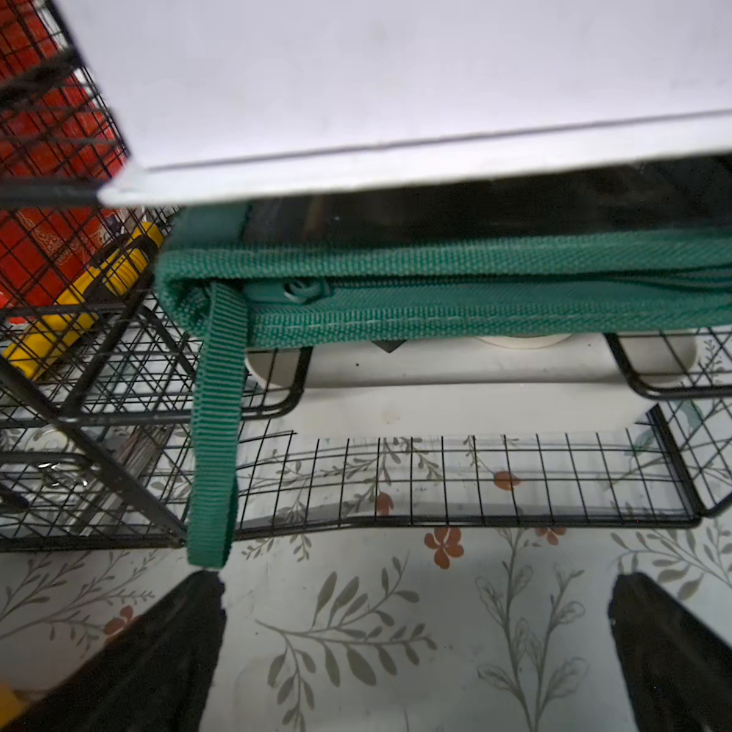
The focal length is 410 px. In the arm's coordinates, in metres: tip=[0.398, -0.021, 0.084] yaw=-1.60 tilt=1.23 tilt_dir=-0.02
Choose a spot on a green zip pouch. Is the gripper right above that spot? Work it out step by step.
Green zip pouch: at (463, 285)
Spot straight below the gripper: (428, 662)
Offset right in the image ≈ 0.012 m
Offset up in the image ≈ 0.067 m
Image right, in the arm's axes = (cos(yaw), sin(yaw)) = (cos(-1.60), sin(-1.60)) = (-0.029, -1.000)
Image up, in the arm's axes = (-sin(yaw), cos(yaw)) = (1.000, -0.029)
Move = offset right × image right + offset up × image up = 0.012 × (-0.029, -1.000) + 0.067 × (1.000, -0.029) = (0.067, -0.014) m
Target = tip + move = (0.398, -0.021) + (0.067, -0.014) = (0.465, -0.035) m
Length of the move = √(0.067² + (-0.014)²) = 0.068 m
Lined up (within 0.02 m)? 0.068 ≥ 0.02, so no
